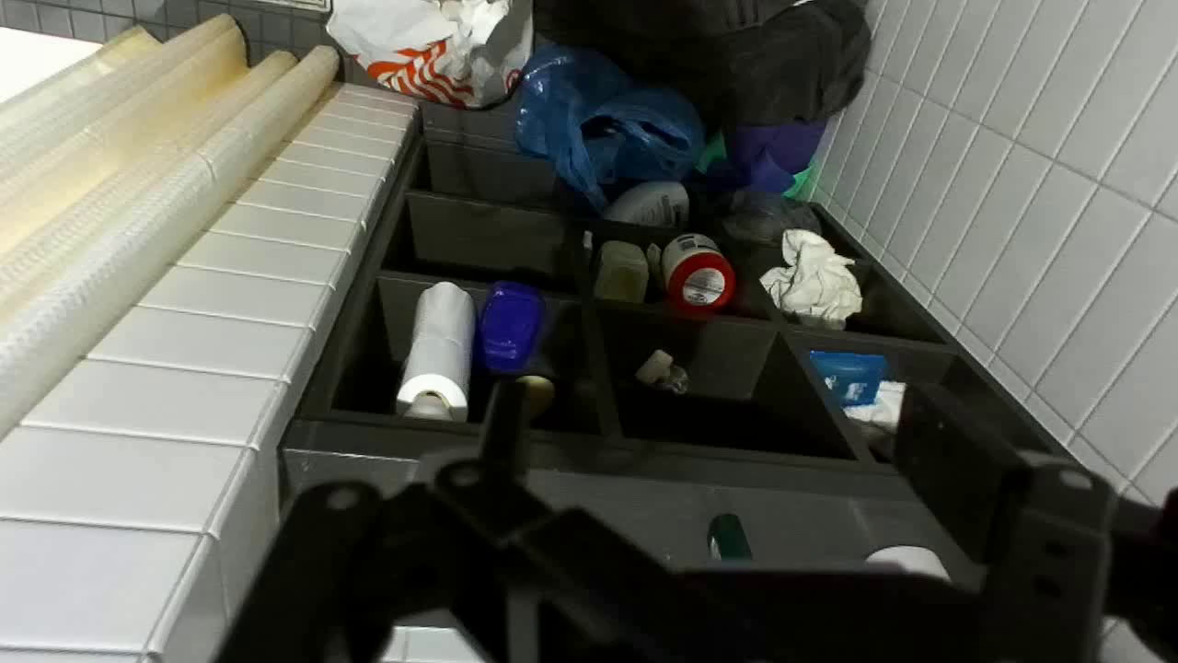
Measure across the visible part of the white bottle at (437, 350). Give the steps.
True span ≈ 6.1 cm
Edge pixels: (410, 348), (472, 353)
Span in the image = √((472 - 410)² + (353 - 348)²) = 62 px
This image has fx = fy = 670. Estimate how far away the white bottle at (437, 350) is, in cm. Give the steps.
Distance = focal length · true span / span in the image = 670 · 6.1 / 62 = 65.9 cm
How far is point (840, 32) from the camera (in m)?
1.20
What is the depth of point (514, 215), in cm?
100.0
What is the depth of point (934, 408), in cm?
14.4
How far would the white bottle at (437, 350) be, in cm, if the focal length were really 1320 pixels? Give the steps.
Distance = focal length · true span / span in the image = 1320 · 6.1 / 62 = 129.9 cm
